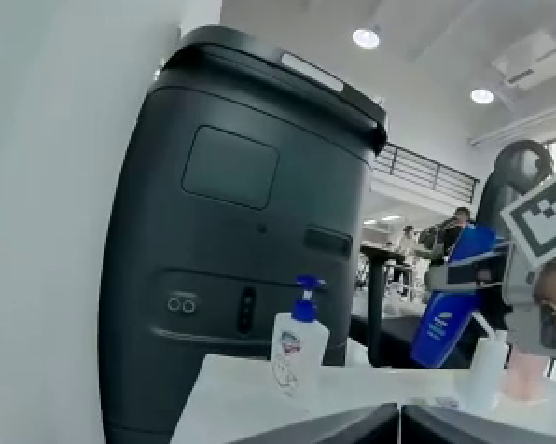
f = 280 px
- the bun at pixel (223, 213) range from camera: not in this picture
